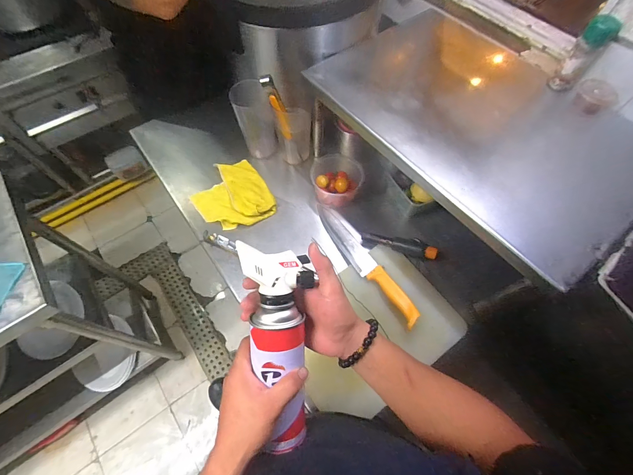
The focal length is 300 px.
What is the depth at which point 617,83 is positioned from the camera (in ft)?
1.927

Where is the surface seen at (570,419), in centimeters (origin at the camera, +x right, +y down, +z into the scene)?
(42.5, 30.5, 51.6)

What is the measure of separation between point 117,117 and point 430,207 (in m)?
1.552

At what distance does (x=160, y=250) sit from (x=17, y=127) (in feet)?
2.578

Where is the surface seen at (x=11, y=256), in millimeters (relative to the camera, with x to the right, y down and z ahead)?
(-649, 40, 633)

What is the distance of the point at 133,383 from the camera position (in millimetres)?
1369

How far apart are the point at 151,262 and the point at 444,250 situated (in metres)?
1.570

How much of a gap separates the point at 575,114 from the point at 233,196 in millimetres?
725

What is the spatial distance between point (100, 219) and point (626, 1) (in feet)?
7.185

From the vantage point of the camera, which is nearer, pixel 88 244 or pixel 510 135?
pixel 510 135

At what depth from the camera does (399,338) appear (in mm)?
551

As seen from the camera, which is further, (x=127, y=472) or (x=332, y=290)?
(x=127, y=472)

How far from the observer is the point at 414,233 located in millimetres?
692

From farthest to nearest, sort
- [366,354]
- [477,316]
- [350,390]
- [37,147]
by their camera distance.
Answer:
[37,147]
[477,316]
[350,390]
[366,354]

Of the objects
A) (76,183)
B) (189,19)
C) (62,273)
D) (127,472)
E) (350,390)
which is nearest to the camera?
(350,390)

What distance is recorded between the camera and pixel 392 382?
0.359 metres

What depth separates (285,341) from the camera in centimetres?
35.7

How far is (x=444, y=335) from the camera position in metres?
0.545

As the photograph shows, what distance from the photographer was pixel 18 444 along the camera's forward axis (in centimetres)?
114.8

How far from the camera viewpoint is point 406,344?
543 millimetres

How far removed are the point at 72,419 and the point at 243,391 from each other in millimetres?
1422

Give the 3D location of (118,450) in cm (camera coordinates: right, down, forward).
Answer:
(-82.0, 88.5, 124.2)

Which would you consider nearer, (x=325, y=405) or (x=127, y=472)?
(x=325, y=405)
